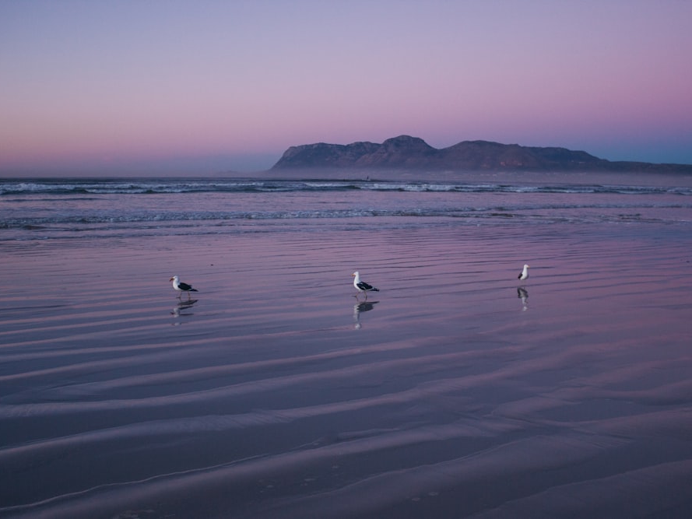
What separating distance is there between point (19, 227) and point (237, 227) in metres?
6.64

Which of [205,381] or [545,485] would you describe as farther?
[205,381]

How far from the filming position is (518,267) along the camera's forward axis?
449 inches

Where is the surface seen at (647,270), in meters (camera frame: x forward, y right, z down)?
(10.92, 5.54, 0.20)

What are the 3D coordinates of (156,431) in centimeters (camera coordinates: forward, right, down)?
(397, -126, 115)

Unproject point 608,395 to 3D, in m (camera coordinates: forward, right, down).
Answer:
(4.64, 2.05, 1.06)

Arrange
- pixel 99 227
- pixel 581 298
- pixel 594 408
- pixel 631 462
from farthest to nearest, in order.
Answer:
pixel 99 227 > pixel 581 298 > pixel 594 408 > pixel 631 462

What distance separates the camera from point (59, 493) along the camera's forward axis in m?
3.20

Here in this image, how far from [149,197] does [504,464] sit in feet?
106

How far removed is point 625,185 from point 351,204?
54692 millimetres

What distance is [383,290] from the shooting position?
360 inches

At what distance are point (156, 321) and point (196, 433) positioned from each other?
3.40 meters

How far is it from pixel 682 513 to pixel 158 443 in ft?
9.89

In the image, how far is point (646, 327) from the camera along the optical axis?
6.77 metres

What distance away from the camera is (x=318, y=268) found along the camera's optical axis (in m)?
11.1

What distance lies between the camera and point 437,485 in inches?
130

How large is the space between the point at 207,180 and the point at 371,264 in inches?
2209

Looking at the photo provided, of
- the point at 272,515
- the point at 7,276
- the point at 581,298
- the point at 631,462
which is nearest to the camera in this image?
the point at 272,515

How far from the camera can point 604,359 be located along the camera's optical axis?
18.2 feet

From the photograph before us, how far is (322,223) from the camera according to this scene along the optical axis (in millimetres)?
20735

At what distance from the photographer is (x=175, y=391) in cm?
471

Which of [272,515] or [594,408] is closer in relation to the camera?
[272,515]

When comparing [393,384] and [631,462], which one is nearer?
[631,462]
